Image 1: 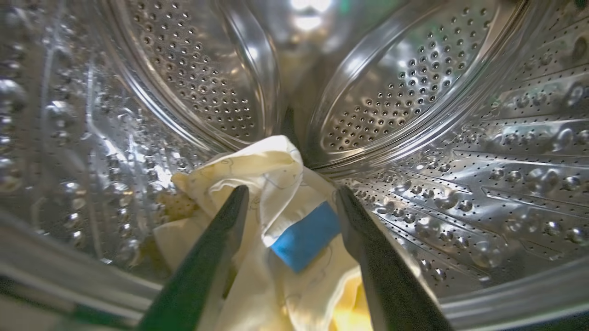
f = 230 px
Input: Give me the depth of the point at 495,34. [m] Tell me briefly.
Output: 0.230 meters, roughly.
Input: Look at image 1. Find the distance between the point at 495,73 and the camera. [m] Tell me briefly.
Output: 0.241 meters, roughly.
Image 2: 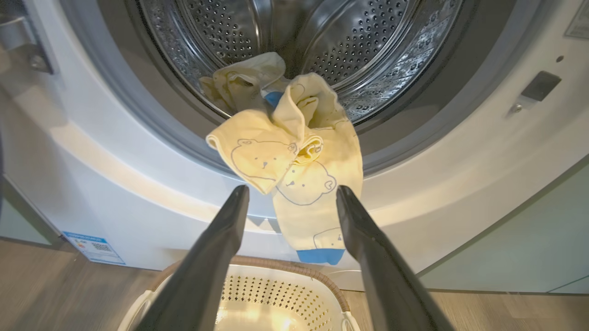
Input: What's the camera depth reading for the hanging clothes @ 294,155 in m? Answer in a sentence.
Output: It's 0.239 meters away.
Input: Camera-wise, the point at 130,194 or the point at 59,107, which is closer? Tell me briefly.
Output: the point at 59,107
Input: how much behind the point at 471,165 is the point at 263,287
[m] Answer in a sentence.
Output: The gap is 0.160 meters.
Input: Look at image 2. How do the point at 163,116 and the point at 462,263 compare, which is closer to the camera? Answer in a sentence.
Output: The nearer one is the point at 163,116.
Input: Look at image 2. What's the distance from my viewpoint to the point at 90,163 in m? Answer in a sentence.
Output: The depth is 0.224 meters.
